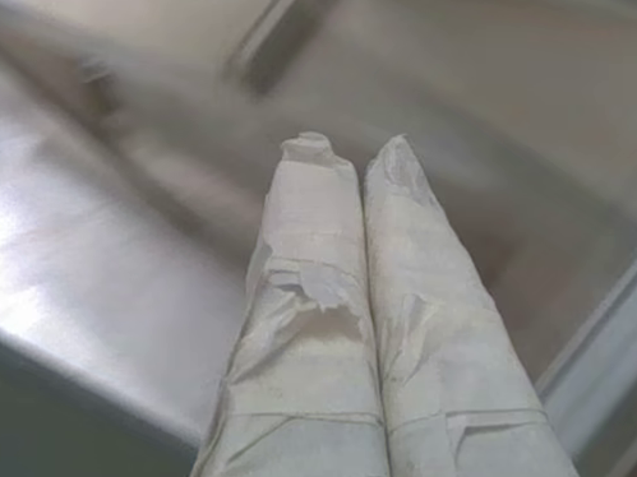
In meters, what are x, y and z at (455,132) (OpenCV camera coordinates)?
(0.089, -0.071, 0.559)

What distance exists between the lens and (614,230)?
465 millimetres

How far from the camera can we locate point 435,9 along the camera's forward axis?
2.005ft

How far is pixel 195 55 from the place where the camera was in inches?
28.98

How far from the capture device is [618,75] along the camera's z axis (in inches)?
20.35

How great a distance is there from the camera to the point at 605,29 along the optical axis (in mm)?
534

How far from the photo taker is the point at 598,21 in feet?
1.773

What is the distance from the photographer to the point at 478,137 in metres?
0.549

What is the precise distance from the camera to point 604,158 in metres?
0.496

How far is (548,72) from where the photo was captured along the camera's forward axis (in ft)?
1.784
